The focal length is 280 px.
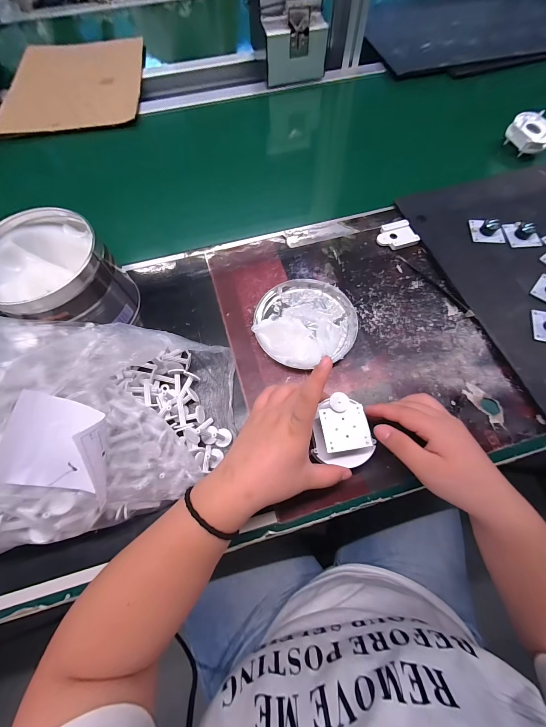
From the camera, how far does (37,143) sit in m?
0.612

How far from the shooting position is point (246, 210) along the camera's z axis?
0.976 m

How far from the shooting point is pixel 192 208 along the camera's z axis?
0.957 meters

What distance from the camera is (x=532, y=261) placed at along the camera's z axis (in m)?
0.392

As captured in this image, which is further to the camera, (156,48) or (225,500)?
(156,48)

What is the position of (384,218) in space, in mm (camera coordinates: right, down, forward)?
(175, -226, 434)

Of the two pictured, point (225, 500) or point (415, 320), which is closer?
point (225, 500)

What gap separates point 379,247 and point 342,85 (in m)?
0.553

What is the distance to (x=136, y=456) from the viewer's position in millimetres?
283

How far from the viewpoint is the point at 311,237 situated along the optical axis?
16.60 inches

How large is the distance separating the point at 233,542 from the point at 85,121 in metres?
0.802

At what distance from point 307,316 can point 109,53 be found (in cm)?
81.4

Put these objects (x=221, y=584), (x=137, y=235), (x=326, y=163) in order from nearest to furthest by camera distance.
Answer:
(x=221, y=584), (x=326, y=163), (x=137, y=235)

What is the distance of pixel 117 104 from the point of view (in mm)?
587

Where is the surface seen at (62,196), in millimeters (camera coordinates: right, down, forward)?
(-547, -432, 731)

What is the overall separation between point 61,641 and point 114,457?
0.135 metres

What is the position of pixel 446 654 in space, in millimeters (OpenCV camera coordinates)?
(134, 224, 206)

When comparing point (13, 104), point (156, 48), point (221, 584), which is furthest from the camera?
point (156, 48)

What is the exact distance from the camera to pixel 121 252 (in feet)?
3.050

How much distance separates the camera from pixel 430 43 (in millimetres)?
657

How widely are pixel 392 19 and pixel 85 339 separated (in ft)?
3.467

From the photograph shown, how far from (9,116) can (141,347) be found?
0.663 m

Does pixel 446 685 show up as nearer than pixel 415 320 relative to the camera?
Yes
